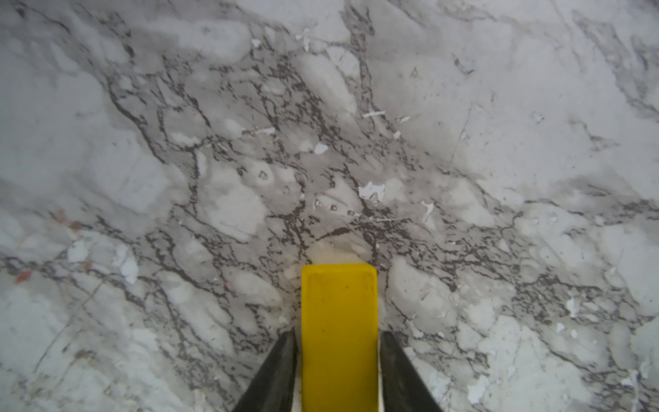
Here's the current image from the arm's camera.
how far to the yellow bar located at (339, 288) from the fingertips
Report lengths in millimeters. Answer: approximately 23 millimeters
